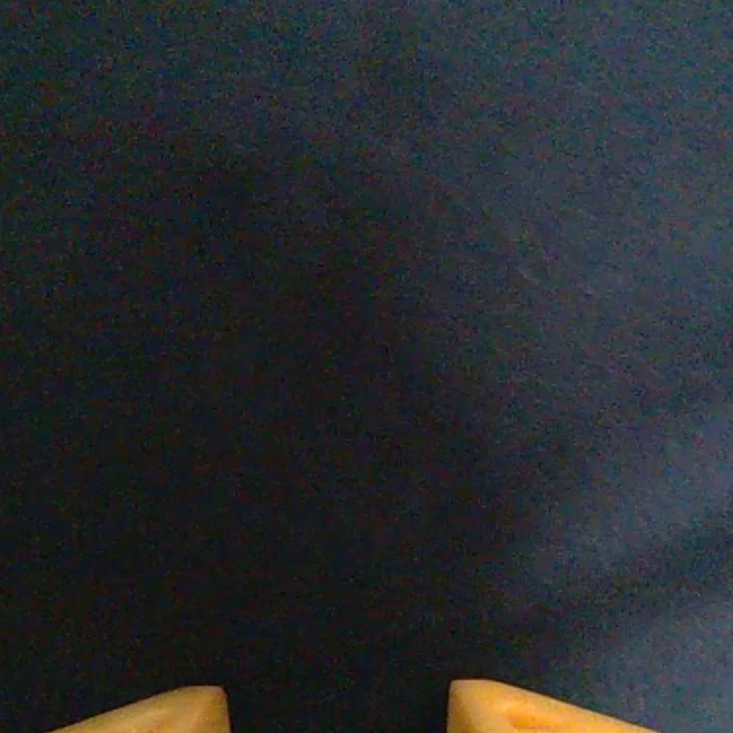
Can you tell me the distance from the gripper's fingers to the black cloth at (326, 342)? [cm] Roughly is fine. Answer in a sentence.
The distance separating the black cloth at (326, 342) from the fingertips is 5 centimeters.
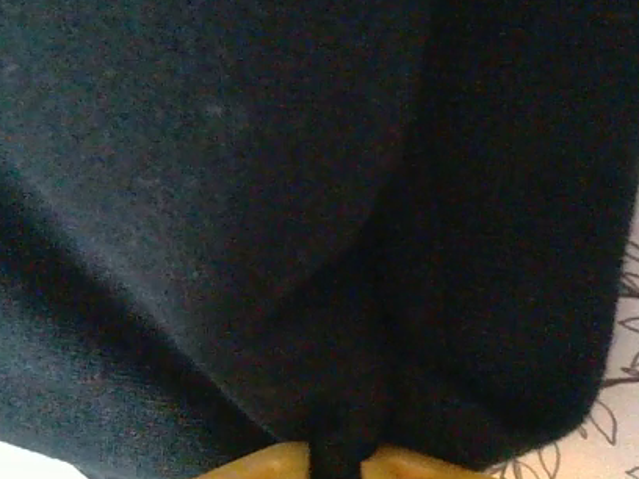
Can you tell me the distance from the gripper's fingers to the cloth at (221, 158)? [cm] Roughly is fine. Answer in a sentence.
The distance separating the cloth at (221, 158) from the fingertips is 5 centimeters.
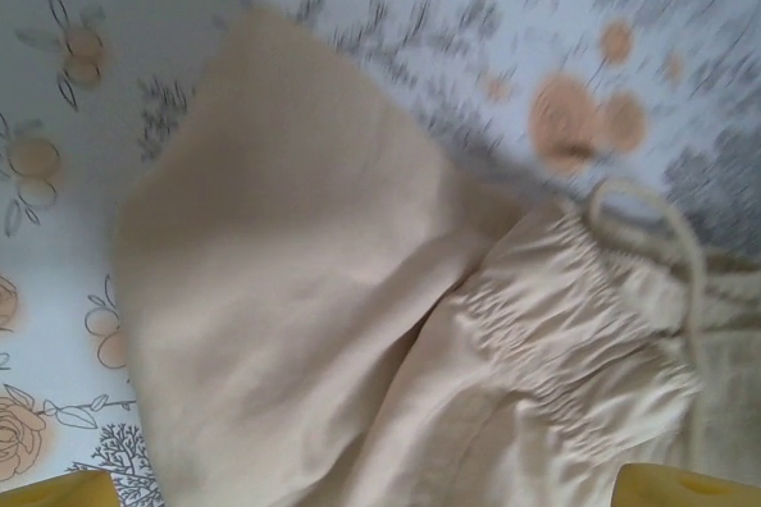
Can you tell me the distance from the gripper's fingers to the beige cloth at (434, 479)? [cm] Roughly is fine. Answer in a sentence.
The distance separating the beige cloth at (434, 479) from the fingertips is 8 centimeters.
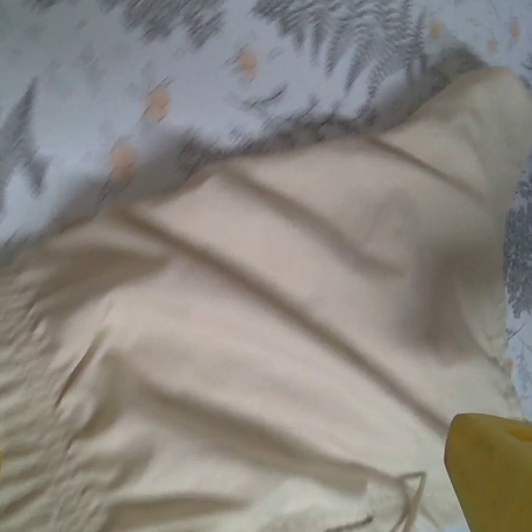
Can you tell me the distance from the gripper's fingers to the beige cloth at (230, 364)? [cm] Roughly is fine. Answer in a sentence.
The distance separating the beige cloth at (230, 364) from the fingertips is 12 centimeters.
